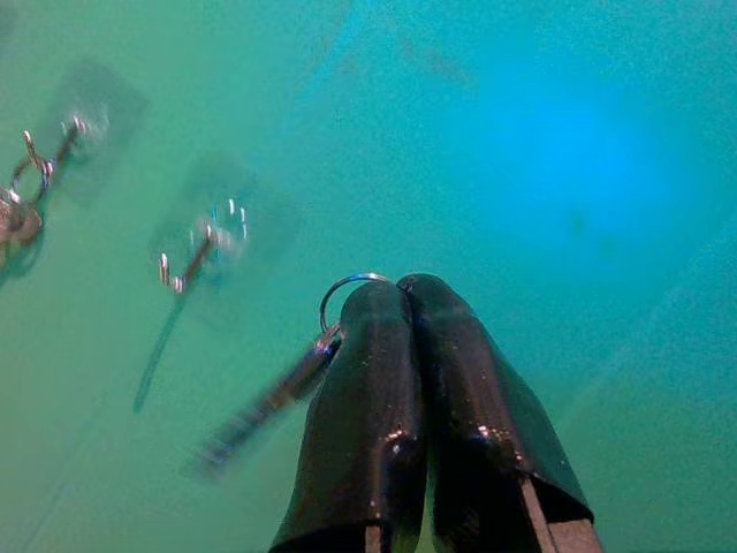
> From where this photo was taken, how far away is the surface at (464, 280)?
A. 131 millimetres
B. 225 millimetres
A.
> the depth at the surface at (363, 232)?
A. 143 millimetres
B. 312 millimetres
A.
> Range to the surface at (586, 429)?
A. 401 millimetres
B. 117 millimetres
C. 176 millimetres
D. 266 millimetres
B.
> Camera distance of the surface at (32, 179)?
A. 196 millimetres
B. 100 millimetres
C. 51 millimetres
A.
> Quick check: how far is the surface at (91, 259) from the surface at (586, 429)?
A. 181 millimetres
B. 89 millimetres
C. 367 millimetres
A.
